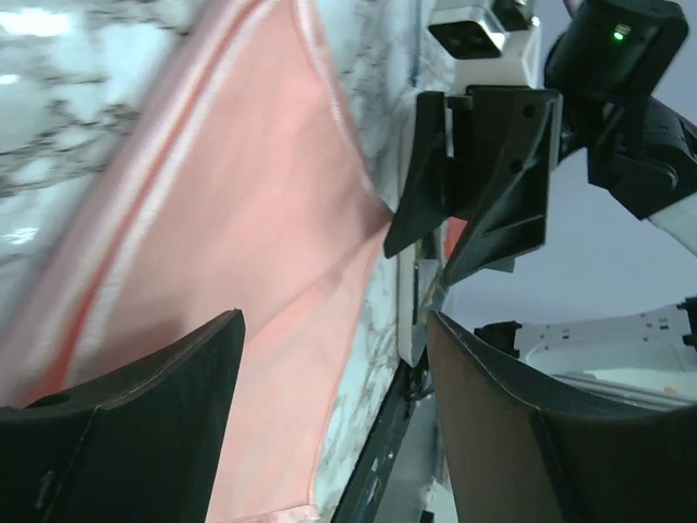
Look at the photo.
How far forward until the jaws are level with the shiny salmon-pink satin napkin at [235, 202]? 59 millimetres
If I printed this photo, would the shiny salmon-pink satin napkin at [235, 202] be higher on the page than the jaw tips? yes
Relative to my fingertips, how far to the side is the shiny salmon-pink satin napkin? 44 millimetres left
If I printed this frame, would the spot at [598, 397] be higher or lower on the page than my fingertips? lower
